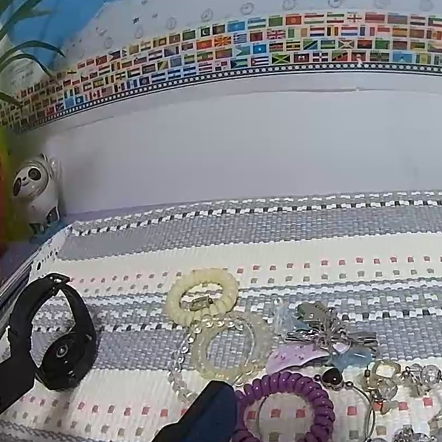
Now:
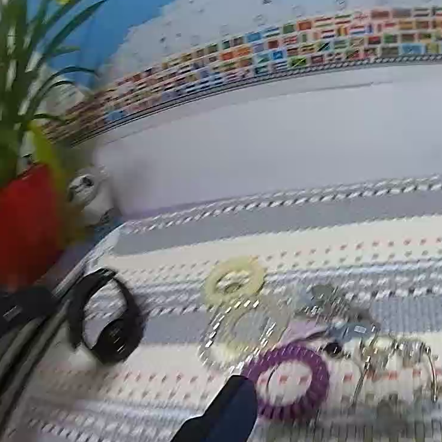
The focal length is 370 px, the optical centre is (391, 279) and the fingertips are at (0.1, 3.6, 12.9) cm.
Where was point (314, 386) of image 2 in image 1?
[320, 422]
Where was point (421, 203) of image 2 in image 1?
[404, 218]
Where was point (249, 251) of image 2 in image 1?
[217, 262]
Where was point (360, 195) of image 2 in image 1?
[338, 206]
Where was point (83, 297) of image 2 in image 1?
[31, 306]
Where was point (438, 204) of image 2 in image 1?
[422, 220]
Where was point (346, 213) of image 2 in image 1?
[324, 225]
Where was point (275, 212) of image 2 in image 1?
[244, 220]
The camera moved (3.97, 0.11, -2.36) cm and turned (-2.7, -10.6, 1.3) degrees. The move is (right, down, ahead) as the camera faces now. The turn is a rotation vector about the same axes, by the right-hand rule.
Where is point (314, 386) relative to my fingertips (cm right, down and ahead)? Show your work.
Match in image 1: (320, 422)
Lens distortion: noticeable, but triangulation still works here
Without the rotation = (320, 422) rotated by (2.7, 10.6, -1.3) degrees = (393, 401)
Disparity in x = 393 − 314 = 79 px
Pixels from centre = 393 − 391 = 2 px
Depth = (focal length × move right − pixels from centre × move ahead) ÷ disparity = (370 × 3.97 − 2 × (-2.36)) ÷ 79 = (1468.9 − (-4.72)) ÷ 79 = 1473.62 ÷ 79 = 18.7 cm
Right of the camera ≈ -4.0 cm
Down from the camera ≈ 5.6 cm
Offset = (right, down, depth) − fingertips = (-4.0, 5.6, 18.7) − (0.1, 3.6, 12.9) = (-4.1, 2.0, 5.8) cm
If I closed now, would that point be between the fingertips? no
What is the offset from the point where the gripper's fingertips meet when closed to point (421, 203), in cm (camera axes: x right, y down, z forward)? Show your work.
Match in image 1: (404, 218)
Lens distortion: small
Without the rotation = (404, 218) rotated by (2.7, 10.6, -1.3) degrees = (473, 197)
Disparity in x = 473 − 421 = 52 px
Pixels from centre = 473 − 391 = 82 px
Depth = (focal length × move right − pixels from centre × move ahead) ÷ disparity = (370 × 3.97 − 82 × (-2.36)) ÷ 52 = (1468.9 − (-193.52)) ÷ 52 = 1662.42 ÷ 52 = 32.0 cm
Right of the camera = (x − centre x) × depth ÷ focal length = (421 − 391) × 32.0 ÷ 370 = 2.6 cm
Down from the camera = (y − centre y) × depth ÷ focal length = (203 − 279) × 32.0 ÷ 370 = -6.6 cm
Offset = (right, down, depth) − fingertips = (2.6, -6.6, 32.0) − (0.1, 3.6, 12.9) = (2.5, -10.2, 19.1) cm
If I closed now, would that point be between the fingertips? no
